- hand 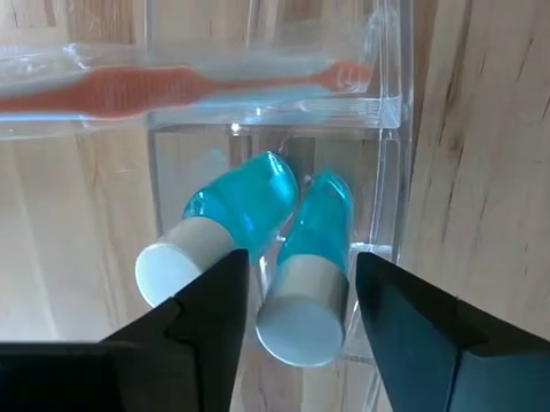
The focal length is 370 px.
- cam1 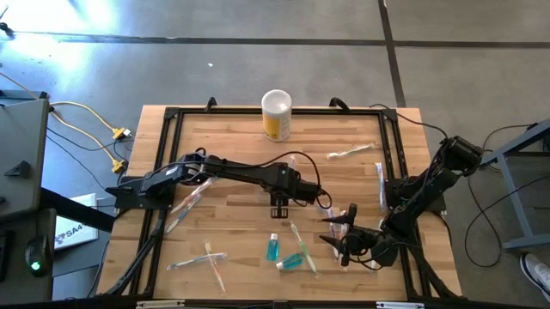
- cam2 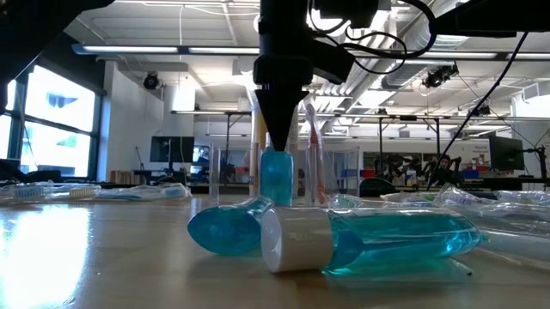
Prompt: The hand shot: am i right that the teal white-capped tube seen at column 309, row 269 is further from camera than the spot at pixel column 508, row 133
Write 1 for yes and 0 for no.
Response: 0

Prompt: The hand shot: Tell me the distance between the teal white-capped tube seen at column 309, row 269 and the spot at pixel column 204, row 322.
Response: about 0.036 metres

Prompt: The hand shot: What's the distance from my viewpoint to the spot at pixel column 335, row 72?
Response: about 0.155 metres

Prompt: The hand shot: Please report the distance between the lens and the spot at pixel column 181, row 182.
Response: about 0.191 metres

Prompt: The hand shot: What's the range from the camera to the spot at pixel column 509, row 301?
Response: about 0.169 metres

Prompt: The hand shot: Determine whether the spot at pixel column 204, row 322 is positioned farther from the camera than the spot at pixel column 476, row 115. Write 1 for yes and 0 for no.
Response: 0

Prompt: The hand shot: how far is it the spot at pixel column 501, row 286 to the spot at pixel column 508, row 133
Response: about 0.069 metres

